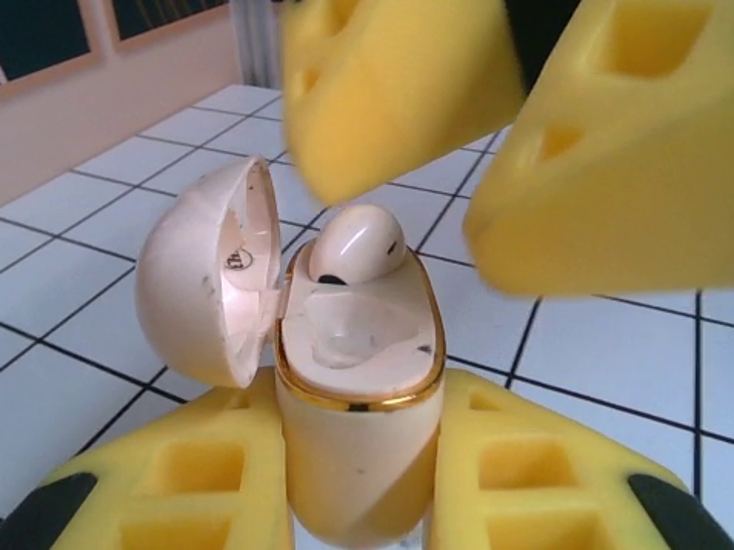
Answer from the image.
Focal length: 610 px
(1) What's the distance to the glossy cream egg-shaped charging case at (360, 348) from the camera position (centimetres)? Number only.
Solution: 8
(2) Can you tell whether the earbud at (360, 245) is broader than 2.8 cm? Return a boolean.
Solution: False
